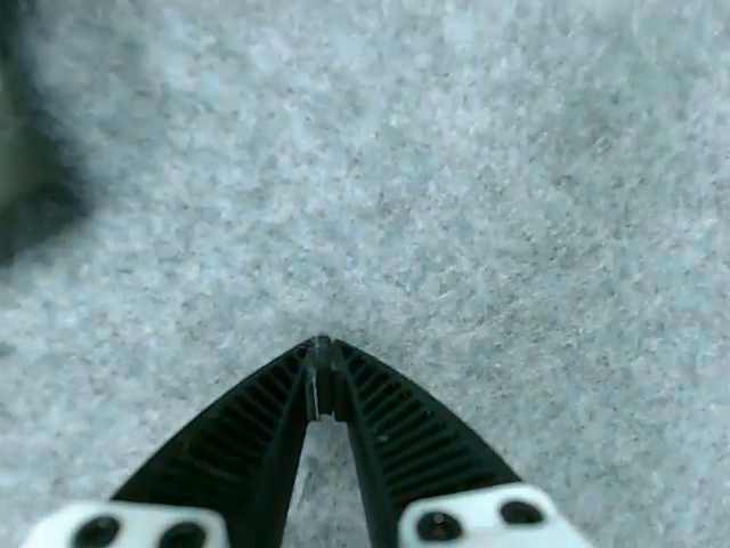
**Question:** Need depth of the spot at pixel (x=207, y=312) from the camera.
**Answer:** Approx. 115 mm.

**Question:** Need depth of the spot at pixel (x=406, y=252) from the camera.
**Answer:** Approx. 119 mm.

**Question:** Need depth of the spot at pixel (x=374, y=183) from the camera.
**Answer:** Approx. 114 mm.

**Question:** Need depth of the spot at pixel (x=601, y=42) from the camera.
**Answer:** Approx. 114 mm.

**Question:** Need depth of the spot at pixel (x=127, y=24) from the camera.
**Answer:** Approx. 98 mm.

**Question:** Need depth of the spot at pixel (x=621, y=283) from the camera.
**Answer:** Approx. 132 mm.

**Question:** How far off is the spot at pixel (x=88, y=192) from whoever took this picture?
**Answer:** Approx. 105 mm.

